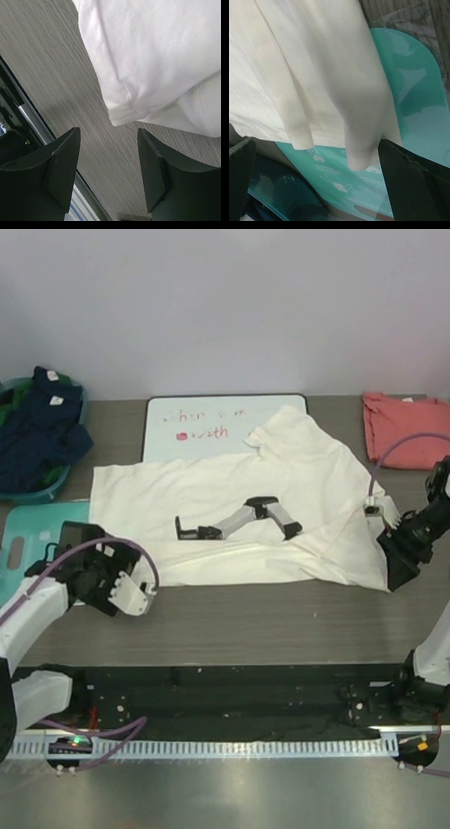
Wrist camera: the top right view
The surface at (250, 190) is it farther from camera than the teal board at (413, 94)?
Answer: Yes.
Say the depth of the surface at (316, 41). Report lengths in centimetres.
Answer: 12.4 centimetres.
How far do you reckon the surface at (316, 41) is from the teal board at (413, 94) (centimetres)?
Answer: 6.8 centimetres.
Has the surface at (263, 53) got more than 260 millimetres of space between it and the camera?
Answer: No.
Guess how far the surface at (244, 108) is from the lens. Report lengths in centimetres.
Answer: 27.3 centimetres.
